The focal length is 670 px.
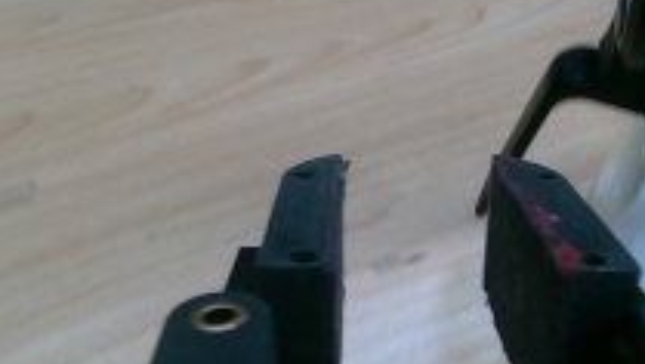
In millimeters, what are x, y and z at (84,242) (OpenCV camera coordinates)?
(-71, 18, 204)

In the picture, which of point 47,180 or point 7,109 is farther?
point 7,109

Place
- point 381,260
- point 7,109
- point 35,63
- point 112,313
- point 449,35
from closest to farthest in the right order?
point 112,313 → point 381,260 → point 7,109 → point 35,63 → point 449,35

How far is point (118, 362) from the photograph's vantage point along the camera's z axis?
0.177 meters

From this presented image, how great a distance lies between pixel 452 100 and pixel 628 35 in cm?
13.7

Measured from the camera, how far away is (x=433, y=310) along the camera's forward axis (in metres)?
0.196

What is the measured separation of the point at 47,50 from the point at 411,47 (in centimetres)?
15.1

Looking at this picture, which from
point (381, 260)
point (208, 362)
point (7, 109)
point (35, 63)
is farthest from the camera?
point (35, 63)

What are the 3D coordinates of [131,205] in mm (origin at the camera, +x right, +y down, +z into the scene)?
(-60, 7, 216)

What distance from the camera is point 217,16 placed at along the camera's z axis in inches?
11.83

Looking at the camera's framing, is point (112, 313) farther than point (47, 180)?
No

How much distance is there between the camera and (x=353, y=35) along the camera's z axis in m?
0.299

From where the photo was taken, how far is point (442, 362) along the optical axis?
0.183 metres

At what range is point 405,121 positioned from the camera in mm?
258

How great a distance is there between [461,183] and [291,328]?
17.0 cm

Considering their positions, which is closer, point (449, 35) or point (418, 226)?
point (418, 226)

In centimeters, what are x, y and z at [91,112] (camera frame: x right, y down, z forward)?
(-8.4, -2.5, 24.7)

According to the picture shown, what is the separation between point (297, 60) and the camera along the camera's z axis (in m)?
0.281

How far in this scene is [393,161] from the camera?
0.241m

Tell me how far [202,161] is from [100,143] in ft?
0.119

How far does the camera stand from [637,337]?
2.78 inches

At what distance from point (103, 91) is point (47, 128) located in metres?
0.027
